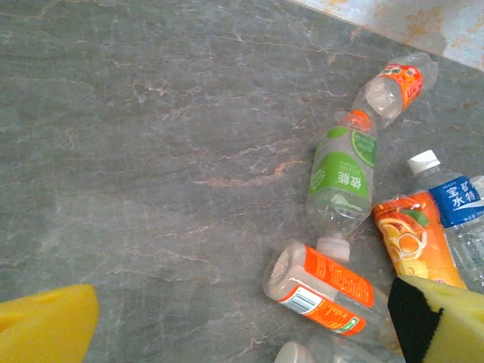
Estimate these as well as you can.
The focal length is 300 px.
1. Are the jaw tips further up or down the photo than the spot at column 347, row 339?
Up.
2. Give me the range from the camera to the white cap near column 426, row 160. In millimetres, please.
352 millimeters.
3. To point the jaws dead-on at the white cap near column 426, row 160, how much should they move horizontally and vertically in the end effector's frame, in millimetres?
Right 219 millimeters; down 58 millimeters.
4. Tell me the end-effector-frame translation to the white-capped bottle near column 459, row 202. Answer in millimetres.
Right 237 millimeters; down 88 millimeters; forward 214 millimeters.
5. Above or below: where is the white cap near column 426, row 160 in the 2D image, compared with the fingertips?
Above.
